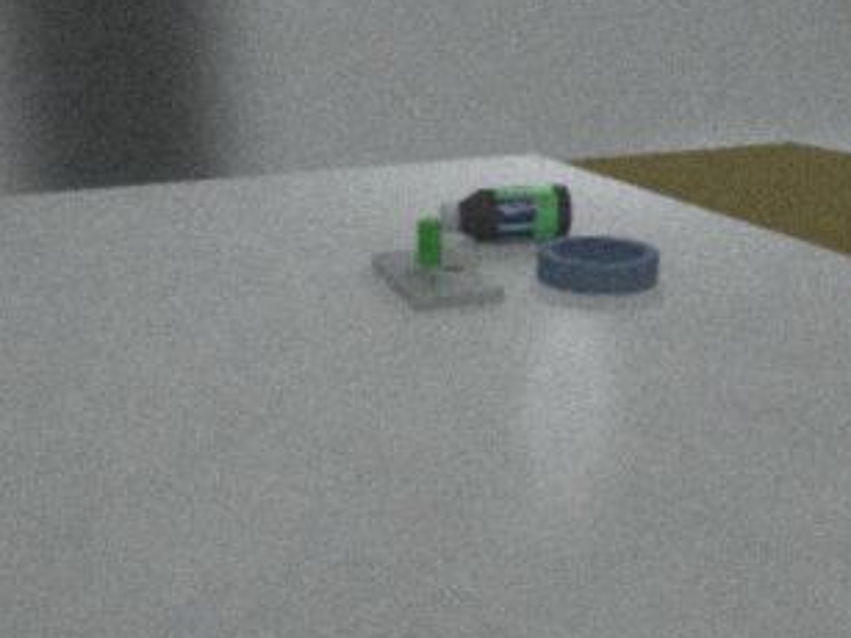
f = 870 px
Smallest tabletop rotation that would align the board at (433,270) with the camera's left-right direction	72 degrees
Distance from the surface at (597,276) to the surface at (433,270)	5 in
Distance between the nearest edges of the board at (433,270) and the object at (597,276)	2 in
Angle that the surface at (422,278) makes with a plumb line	88 degrees
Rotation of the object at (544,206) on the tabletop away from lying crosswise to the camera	12 degrees
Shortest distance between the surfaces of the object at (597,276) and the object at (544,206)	2 in
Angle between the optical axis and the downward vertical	70 degrees
